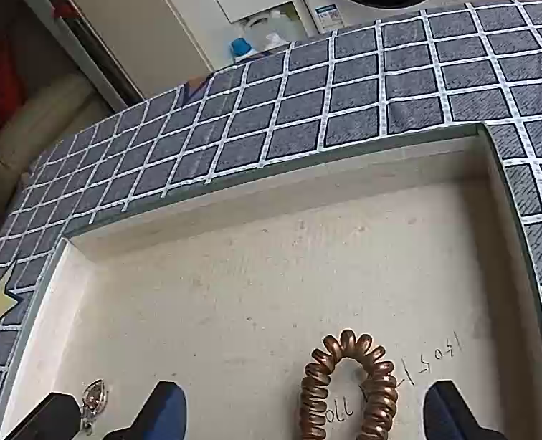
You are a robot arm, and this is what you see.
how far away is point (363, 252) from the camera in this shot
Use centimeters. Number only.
21.4
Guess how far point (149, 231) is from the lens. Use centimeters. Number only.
28.7
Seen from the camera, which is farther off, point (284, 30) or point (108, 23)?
point (284, 30)
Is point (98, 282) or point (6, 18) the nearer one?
point (98, 282)
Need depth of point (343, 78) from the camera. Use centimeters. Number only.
33.6
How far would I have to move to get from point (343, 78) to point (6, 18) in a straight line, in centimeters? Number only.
166.5
